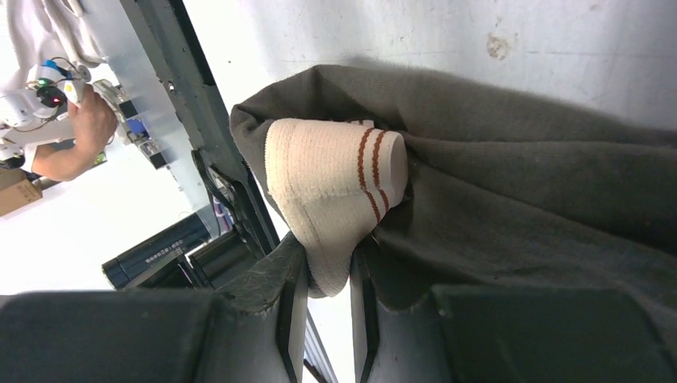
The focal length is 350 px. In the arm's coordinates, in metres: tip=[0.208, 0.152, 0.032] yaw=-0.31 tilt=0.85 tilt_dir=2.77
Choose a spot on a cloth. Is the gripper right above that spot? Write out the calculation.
Cloth: pixel (539, 205)
Spot straight below the gripper: (360, 210)
Error right in the image ≈ 0.060 m
Error up in the image ≈ 0.068 m
Image right, in the arm's axes = (cos(yaw), sin(yaw)) = (cos(-0.31), sin(-0.31)) = (0.952, -0.305)
Image up, in the arm's axes = (-sin(yaw), cos(yaw)) = (0.305, 0.952)
Move = error right * image right + error up * image up = 0.060 * (0.952, -0.305) + 0.068 * (0.305, 0.952) = (0.078, 0.046) m
Goal = tip + move = (0.208, 0.152) + (0.078, 0.046) = (0.286, 0.198) m
Length of the move = sqrt(0.078^2 + 0.046^2) = 0.091 m
Lined up (within 0.02 m)? 0.091 >= 0.02, so no
